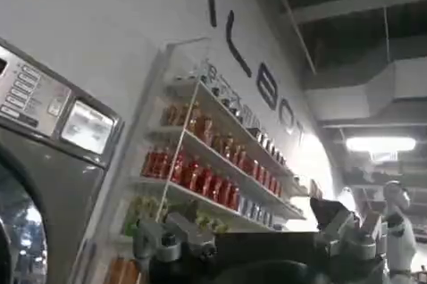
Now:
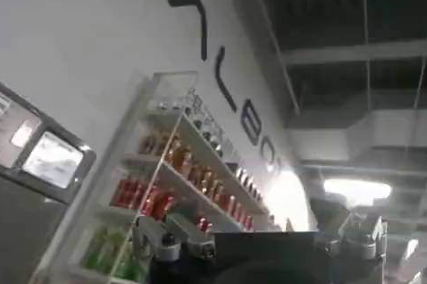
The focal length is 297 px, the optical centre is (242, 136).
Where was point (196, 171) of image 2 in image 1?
[219, 139]
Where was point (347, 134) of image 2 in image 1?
[366, 90]
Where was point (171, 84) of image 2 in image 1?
[185, 54]
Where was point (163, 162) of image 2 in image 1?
[186, 132]
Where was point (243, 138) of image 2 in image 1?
[261, 103]
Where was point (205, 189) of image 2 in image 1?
[228, 155]
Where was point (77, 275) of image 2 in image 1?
[119, 242]
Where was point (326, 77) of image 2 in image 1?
[341, 32]
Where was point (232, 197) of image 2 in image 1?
[256, 162]
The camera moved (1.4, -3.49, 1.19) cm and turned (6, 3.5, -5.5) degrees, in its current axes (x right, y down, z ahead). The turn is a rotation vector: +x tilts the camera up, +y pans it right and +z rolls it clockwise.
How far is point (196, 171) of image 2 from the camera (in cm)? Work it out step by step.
In image 1: (219, 139)
Lens distortion: small
Corrected for the turn = (219, 139) rotated by (-6, -3.5, 5.5) degrees = (199, 167)
Disparity in y = 167 - 171 = -4 px, too small to triangulate
Depth: about 223.8 cm
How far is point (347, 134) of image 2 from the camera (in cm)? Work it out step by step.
In image 1: (366, 90)
Lens distortion: small
Corrected for the turn = (366, 90) rotated by (-6, -3.5, 5.5) degrees = (346, 133)
Disparity in x = 346 - 347 = -1 px, too small to triangulate
Depth: about 473.7 cm
